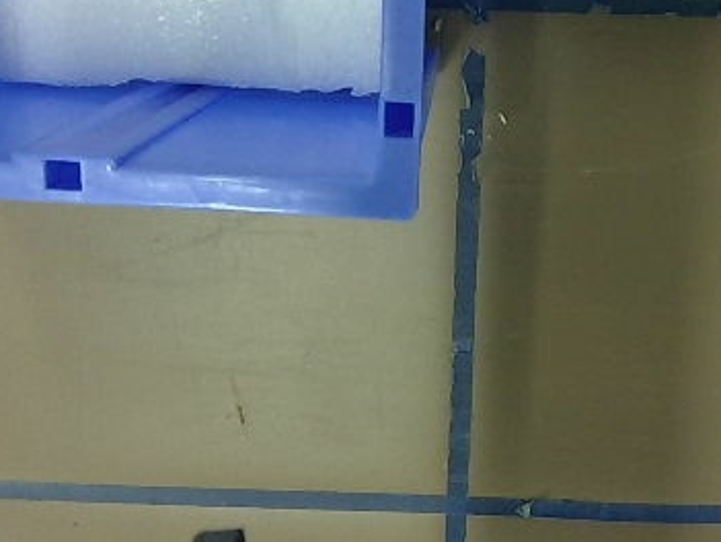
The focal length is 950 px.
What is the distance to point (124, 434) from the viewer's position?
469 millimetres

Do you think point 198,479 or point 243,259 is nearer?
point 243,259

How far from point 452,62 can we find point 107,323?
0.198 meters

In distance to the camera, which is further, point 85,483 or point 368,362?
point 85,483

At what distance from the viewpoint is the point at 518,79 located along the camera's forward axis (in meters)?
0.387

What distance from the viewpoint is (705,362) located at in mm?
421

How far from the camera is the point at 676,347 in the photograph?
0.421 meters

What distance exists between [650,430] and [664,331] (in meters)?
0.050

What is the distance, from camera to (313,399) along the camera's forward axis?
17.77 inches

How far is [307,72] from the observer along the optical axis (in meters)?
0.374

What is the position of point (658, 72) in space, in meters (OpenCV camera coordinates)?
(0.123, -0.082, 0.379)

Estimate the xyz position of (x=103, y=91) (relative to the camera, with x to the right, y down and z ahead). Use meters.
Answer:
(-0.100, -0.071, 0.380)

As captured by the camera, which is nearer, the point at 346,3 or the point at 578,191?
the point at 346,3

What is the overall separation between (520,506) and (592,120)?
0.624 ft

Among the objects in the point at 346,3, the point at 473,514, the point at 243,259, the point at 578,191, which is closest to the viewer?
the point at 346,3

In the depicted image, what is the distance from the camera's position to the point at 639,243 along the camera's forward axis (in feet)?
1.331

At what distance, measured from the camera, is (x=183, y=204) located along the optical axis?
284mm

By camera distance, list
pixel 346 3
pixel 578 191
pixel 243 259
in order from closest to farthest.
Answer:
pixel 346 3 < pixel 578 191 < pixel 243 259

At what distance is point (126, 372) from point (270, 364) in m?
0.067

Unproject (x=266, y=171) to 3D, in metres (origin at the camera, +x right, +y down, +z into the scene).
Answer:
(-0.028, -0.030, 0.286)

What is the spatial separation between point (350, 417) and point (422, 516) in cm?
6.2

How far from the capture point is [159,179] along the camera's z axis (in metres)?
0.283

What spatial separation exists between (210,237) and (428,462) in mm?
147
